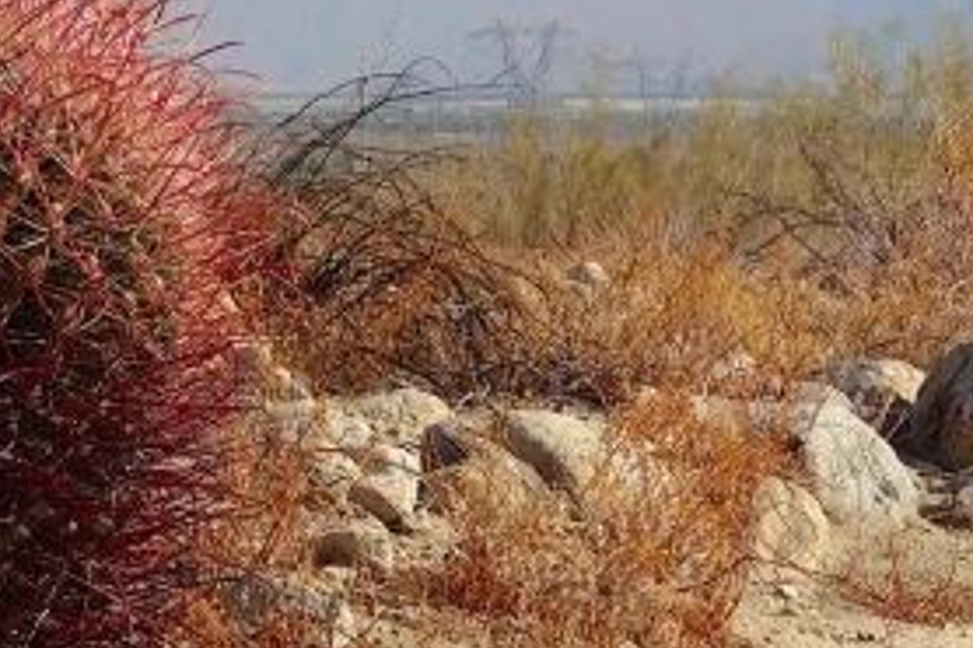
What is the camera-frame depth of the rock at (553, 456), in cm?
889.1
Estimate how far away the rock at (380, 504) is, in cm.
857.0
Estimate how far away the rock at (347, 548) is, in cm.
811.7
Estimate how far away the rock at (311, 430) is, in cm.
884.8
